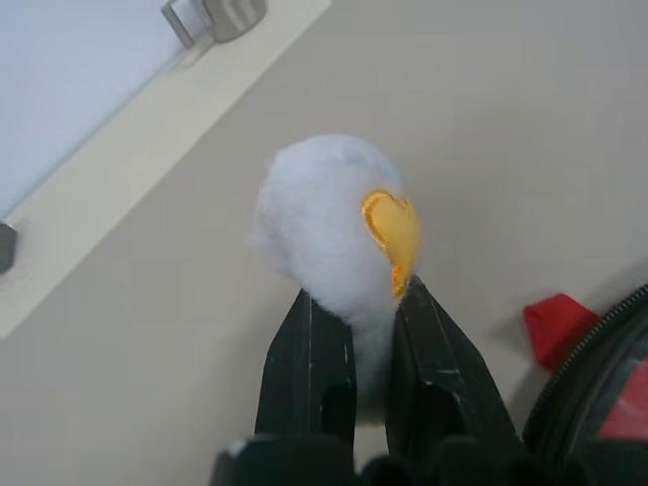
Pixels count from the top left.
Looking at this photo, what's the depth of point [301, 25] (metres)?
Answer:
0.423 metres
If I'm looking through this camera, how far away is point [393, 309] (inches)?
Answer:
2.8 inches
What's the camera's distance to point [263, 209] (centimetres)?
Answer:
7.8 centimetres
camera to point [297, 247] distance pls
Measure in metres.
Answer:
0.069 metres
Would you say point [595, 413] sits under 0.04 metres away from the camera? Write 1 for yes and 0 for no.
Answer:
0
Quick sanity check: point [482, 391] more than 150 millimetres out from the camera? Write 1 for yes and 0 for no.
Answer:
0
